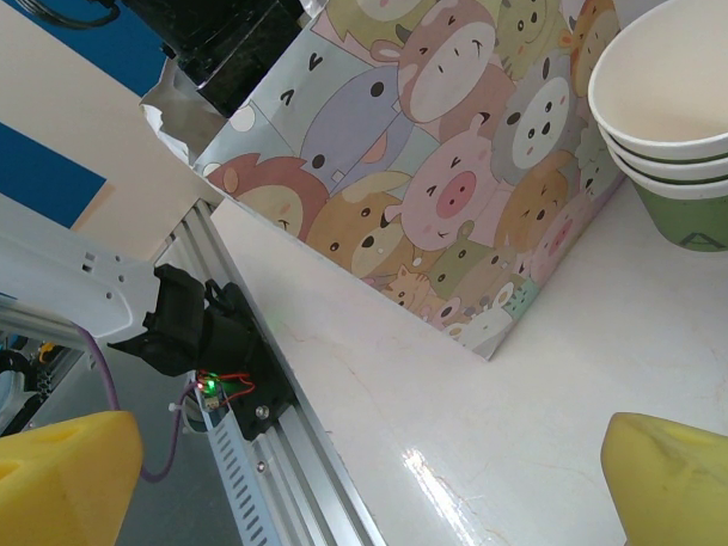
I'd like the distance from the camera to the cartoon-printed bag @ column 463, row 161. ~22.8 cm
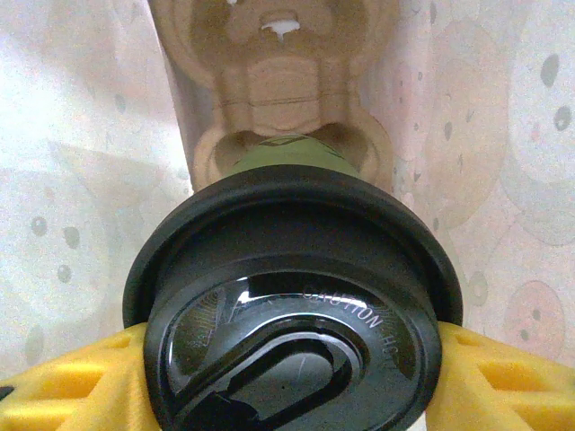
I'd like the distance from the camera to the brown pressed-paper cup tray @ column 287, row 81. ~17.6 cm
